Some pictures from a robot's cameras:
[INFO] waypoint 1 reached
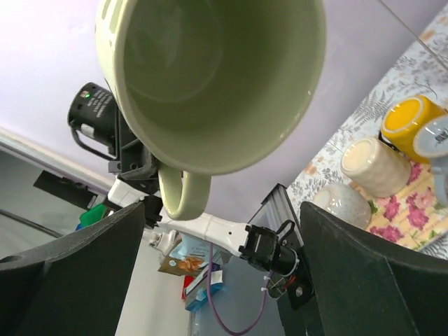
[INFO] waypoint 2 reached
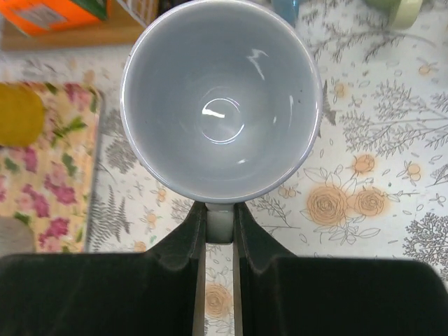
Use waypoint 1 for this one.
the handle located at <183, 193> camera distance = 0.13 meters
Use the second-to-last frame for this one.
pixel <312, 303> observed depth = 0.54 meters
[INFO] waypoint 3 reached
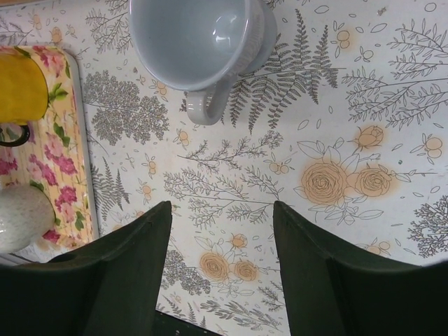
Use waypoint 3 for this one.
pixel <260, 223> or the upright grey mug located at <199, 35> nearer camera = The upright grey mug located at <199, 35>
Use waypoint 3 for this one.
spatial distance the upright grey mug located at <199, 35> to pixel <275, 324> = 0.32 meters
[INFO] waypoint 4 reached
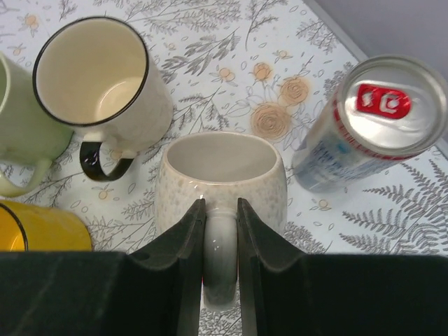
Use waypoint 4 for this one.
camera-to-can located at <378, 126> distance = 0.13 meters
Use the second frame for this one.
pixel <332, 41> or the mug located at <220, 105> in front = The mug located at <220, 105>
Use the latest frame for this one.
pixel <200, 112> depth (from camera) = 0.28 meters
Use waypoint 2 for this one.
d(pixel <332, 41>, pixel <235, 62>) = 0.21 meters
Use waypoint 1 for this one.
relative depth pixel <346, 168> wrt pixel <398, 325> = 0.43 meters
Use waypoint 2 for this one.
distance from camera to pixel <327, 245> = 0.29 meters
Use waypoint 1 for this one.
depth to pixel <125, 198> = 0.51 meters
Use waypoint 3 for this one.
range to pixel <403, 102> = 0.21 meters
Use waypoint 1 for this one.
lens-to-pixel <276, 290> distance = 0.65 meters
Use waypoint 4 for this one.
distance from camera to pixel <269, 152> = 0.18 meters
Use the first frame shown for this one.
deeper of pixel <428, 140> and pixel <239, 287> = Pixel <239, 287>
